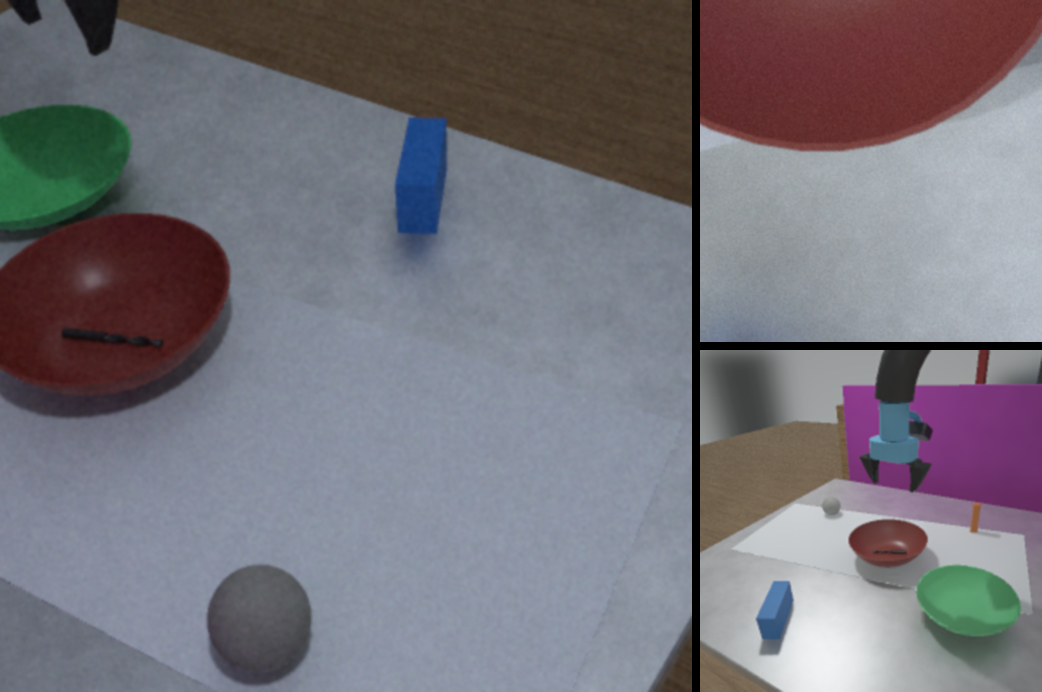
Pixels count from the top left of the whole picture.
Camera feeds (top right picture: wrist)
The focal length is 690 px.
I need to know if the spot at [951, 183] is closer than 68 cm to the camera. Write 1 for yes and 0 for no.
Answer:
1
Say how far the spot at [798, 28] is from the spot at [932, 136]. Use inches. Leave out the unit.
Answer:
2.8
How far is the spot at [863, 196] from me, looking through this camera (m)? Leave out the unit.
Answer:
0.324
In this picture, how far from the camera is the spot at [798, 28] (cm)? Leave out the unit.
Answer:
27.8
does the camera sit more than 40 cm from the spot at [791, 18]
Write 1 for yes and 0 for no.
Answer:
0
